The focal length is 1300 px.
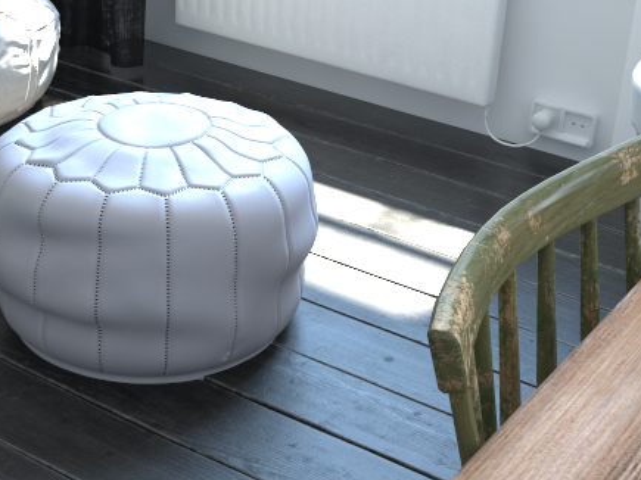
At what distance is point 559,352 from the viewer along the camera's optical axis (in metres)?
2.44

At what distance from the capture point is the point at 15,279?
2183mm

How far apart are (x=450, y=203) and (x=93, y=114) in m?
0.97

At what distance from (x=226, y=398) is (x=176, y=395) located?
0.28 ft

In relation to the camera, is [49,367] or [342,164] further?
[342,164]

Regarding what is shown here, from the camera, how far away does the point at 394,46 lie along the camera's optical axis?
3.33 m

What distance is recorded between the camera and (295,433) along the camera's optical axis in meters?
2.15

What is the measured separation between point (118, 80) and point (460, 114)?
37.4 inches

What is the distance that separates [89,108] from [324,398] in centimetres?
69

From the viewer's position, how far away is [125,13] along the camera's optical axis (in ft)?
11.6

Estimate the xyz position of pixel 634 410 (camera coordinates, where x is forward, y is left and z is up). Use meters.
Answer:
(0.99, -0.23, -0.13)

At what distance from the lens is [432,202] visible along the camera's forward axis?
2990 millimetres

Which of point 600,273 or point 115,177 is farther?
point 600,273

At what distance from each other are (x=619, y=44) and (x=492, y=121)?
40 cm

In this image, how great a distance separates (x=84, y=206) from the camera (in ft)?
6.88

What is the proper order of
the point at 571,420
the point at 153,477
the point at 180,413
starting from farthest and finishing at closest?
1. the point at 180,413
2. the point at 153,477
3. the point at 571,420

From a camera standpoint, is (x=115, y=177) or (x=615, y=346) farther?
(x=115, y=177)

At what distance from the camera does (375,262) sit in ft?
8.88

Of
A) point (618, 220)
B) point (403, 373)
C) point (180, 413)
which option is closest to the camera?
point (180, 413)

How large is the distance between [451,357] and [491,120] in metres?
2.55

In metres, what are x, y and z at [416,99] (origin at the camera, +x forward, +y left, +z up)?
(3.46, -0.25, 0.38)

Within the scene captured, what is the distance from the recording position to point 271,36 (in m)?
3.53

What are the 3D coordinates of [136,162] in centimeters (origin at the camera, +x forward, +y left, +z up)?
(217, 31, 13)
